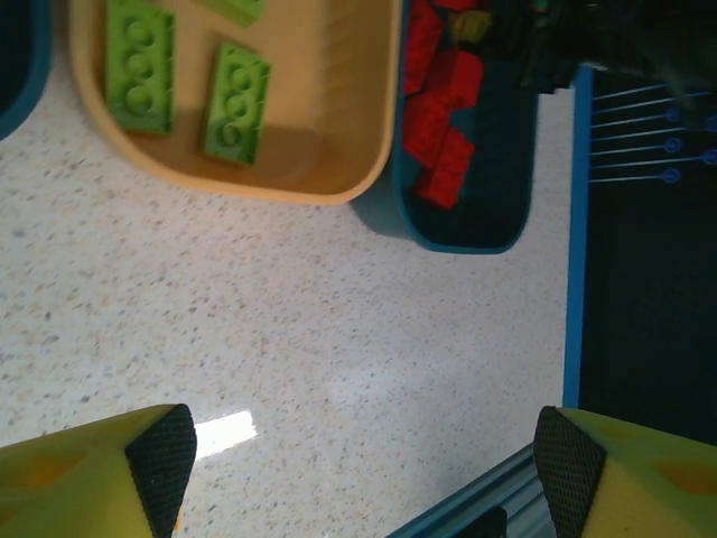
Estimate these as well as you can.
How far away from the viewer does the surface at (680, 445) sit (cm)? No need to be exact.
Approximately 7 cm.
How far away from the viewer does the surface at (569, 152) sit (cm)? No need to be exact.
Approximately 55 cm.
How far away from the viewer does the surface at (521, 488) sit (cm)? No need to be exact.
Approximately 53 cm.
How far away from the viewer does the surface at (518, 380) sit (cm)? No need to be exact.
Approximately 51 cm.
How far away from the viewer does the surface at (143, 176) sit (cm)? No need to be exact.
Approximately 24 cm.
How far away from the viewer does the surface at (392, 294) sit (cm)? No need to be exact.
Approximately 37 cm.
